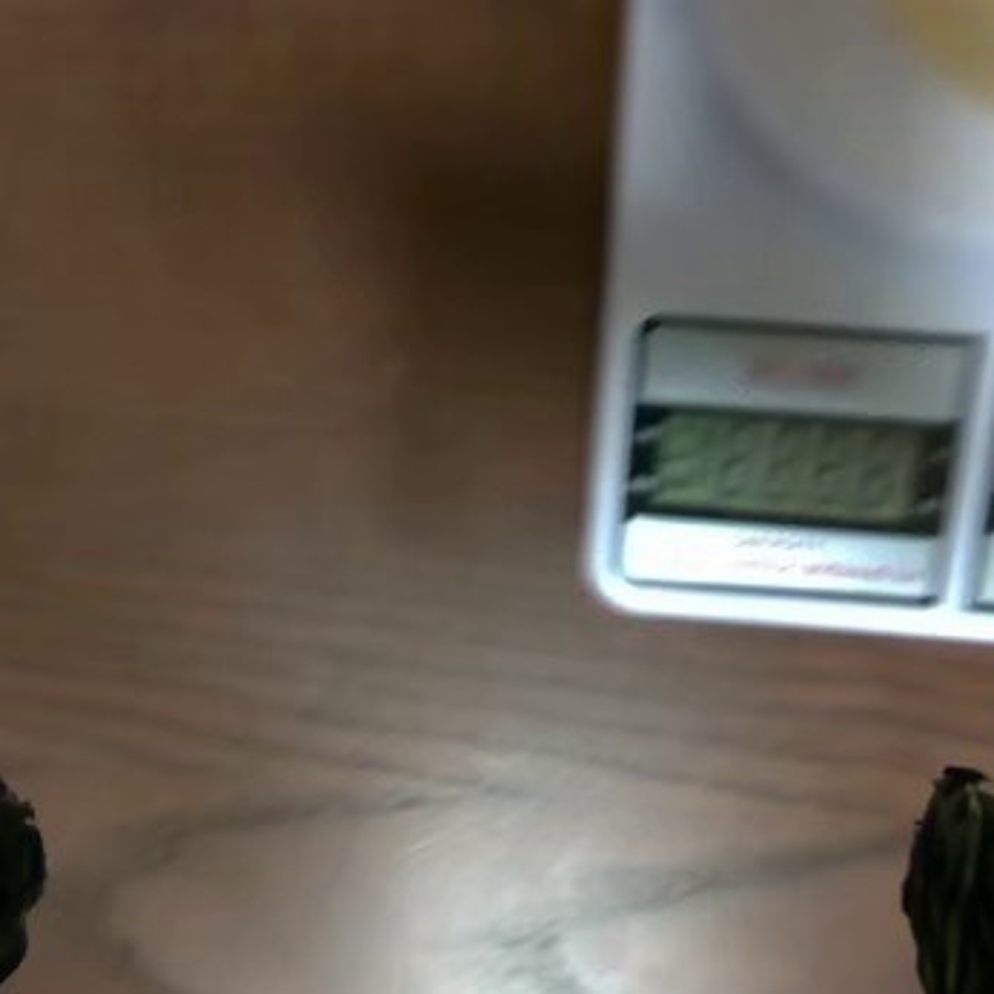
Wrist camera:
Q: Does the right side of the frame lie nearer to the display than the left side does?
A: yes
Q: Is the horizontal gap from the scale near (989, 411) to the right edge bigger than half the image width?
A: no
